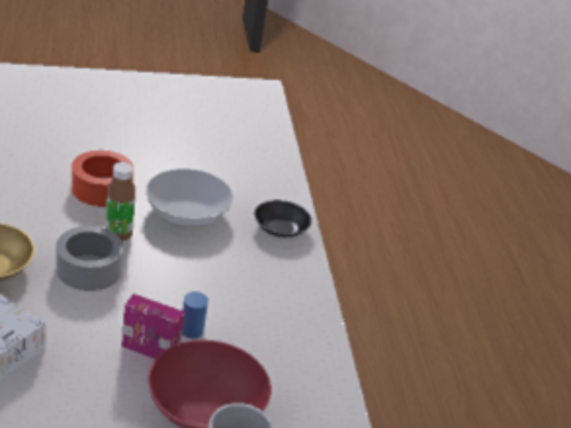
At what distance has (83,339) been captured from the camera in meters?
1.290

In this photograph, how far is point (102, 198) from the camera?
1555 millimetres

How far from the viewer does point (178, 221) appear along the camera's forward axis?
59.83 inches

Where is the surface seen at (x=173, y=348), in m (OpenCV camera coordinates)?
(-0.156, 0.187, 1.237)

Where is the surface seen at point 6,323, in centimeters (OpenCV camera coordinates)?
(-39.0, 15.1, 122.0)

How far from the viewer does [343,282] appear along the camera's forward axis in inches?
113.93

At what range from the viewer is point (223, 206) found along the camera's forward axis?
1.591m

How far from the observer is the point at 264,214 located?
160.8 centimetres

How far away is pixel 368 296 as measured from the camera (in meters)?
2.858

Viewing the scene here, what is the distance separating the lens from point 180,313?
1.247m

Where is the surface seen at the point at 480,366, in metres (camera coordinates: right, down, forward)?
(0.561, 0.445, 2.676)

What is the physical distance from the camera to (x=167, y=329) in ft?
4.073
